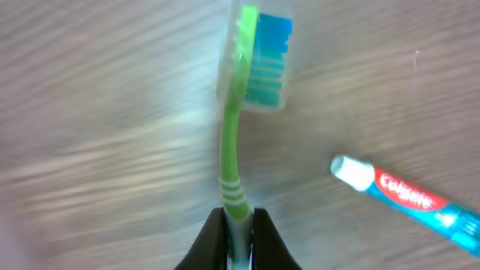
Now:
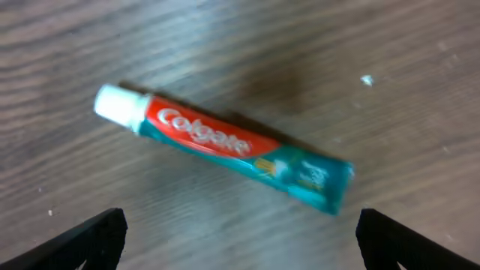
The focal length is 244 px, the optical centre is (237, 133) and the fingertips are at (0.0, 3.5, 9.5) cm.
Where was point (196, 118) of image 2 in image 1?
[400, 180]
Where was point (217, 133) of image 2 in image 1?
[412, 192]
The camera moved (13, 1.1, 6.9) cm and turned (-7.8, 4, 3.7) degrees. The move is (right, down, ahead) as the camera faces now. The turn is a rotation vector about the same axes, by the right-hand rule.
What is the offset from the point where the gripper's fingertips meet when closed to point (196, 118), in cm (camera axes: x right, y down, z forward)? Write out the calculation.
In image 1: (400, 180)
Lens distortion: small
Without the rotation = (400, 180) rotated by (7.8, -4, -3.7) degrees = (376, 136)
Parallax in x = 376 - 196 = 180 px
Pixels from centre = 376 - 237 = 139 px
Depth = (focal length * move right - pixels from centre * move ahead) / parallax = (244 * 13 - 139 * 6.9) / 180 = (3172 - 959.1) / 180 = 2212.9 / 180 = 12.3 cm
Right of the camera = (x - centre x) * depth / focal length = (196 - 237) * 12.3 / 244 = -2.1 cm
Down from the camera = (y - centre y) * depth / focal length = (118 - 133) * 12.3 / 244 = -0.8 cm
From the fingertips = (right, down, depth) - fingertips = (-2.1, -0.8, 12.3) - (0.0, 3.5, 9.5) = (-2.1, -4.3, 2.8) cm
Would the fingertips close on that exact spot? no
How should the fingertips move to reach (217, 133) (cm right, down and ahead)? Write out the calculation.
In image 1: (412, 192)
Lens distortion: small
Without the rotation = (412, 192) rotated by (7.8, -4, -3.7) degrees = (386, 146)
Parallax in x = 386 - 217 = 169 px
Pixels from centre = 386 - 237 = 149 px
Depth = (focal length * move right - pixels from centre * move ahead) / parallax = (244 * 13 - 149 * 6.9) / 169 = (3172 - 1028.1) / 169 = 2143.9 / 169 = 12.7 cm
Right of the camera = (x - centre x) * depth / focal length = (217 - 237) * 12.7 / 244 = -1.0 cm
Down from the camera = (y - centre y) * depth / focal length = (133 - 133) * 12.7 / 244 = 0.0 cm
From the fingertips = (right, down, depth) - fingertips = (-1.0, 0.0, 12.7) - (0.0, 3.5, 9.5) = (-1.0, -3.5, 3.2) cm
Would the fingertips close on that exact spot? no
